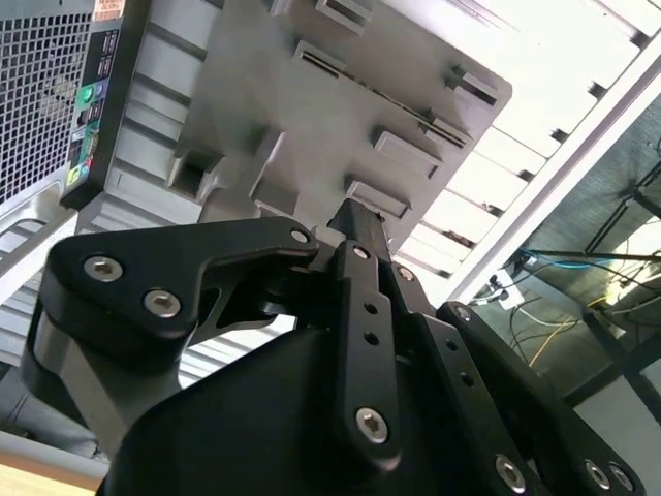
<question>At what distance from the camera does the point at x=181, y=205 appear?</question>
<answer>37.8 centimetres</answer>
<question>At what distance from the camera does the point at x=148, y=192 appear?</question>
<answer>37.3 centimetres</answer>
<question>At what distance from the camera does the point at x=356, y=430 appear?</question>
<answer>6.3 centimetres</answer>
